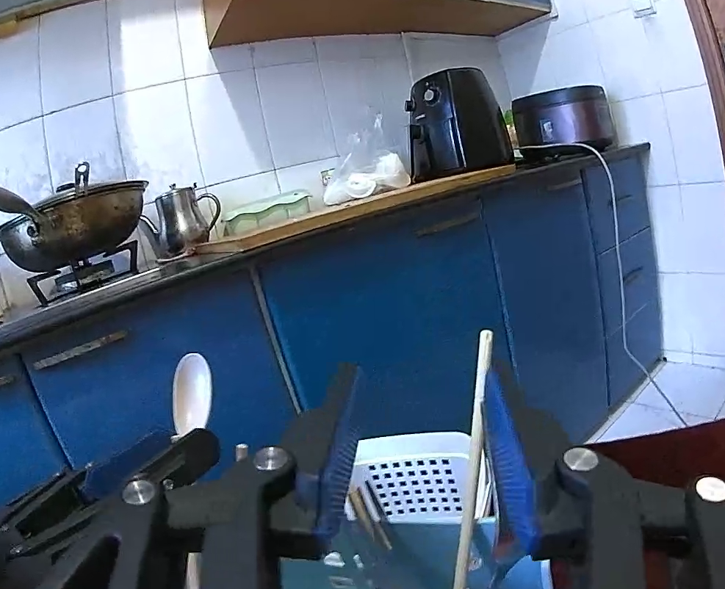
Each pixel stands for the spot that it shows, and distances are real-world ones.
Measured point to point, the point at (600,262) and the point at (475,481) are 1109 millimetres apart.
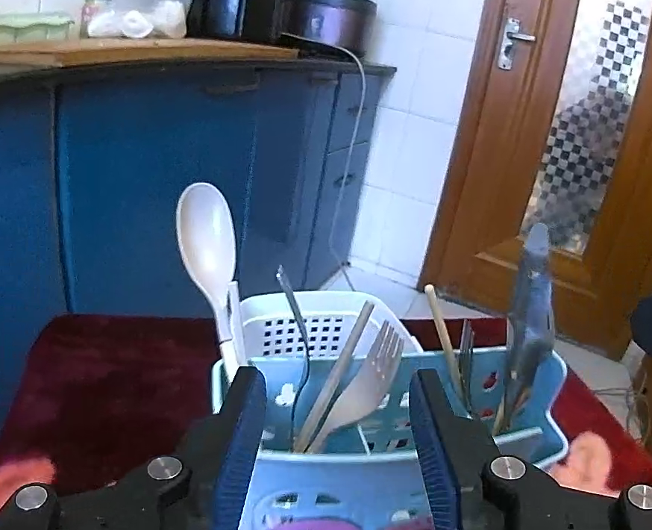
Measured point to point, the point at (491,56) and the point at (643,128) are 565 millimetres apart.
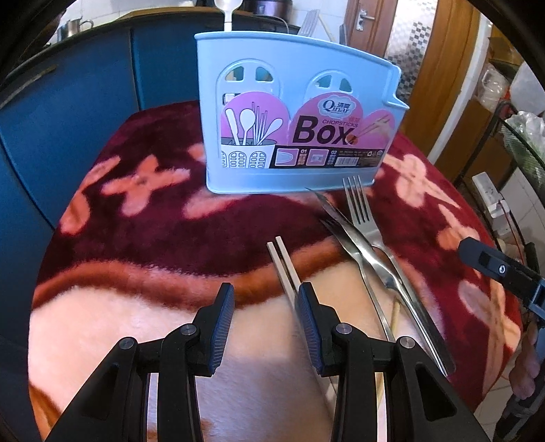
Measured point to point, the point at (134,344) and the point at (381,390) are 139 millimetres apart.
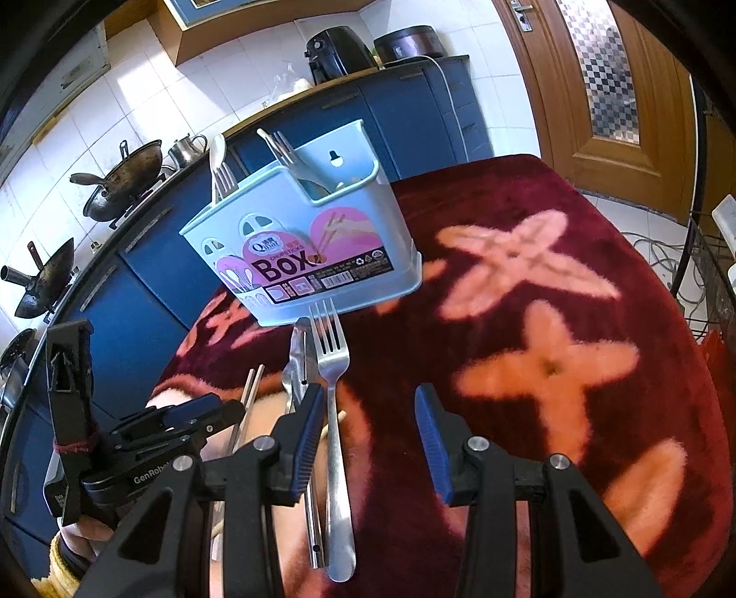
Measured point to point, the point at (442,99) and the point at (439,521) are 1351 millimetres apart.
